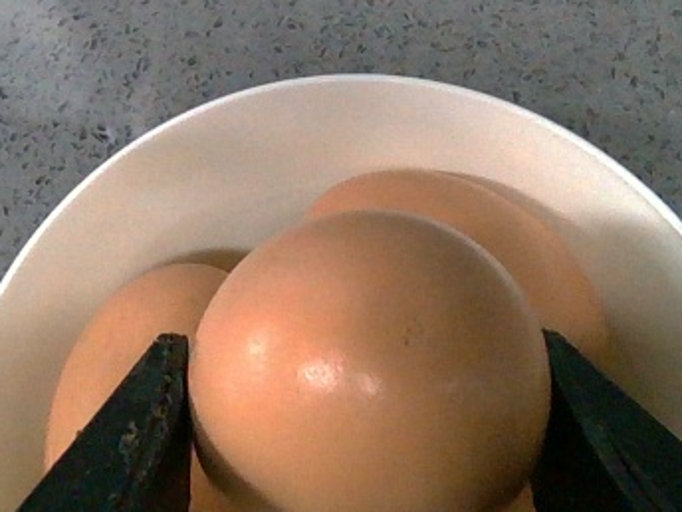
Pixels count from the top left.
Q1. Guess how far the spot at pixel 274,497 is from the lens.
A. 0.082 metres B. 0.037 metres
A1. A

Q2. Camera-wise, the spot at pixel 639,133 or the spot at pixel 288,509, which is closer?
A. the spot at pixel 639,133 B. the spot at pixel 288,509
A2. B

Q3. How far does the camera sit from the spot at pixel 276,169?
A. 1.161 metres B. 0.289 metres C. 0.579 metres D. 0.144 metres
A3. D

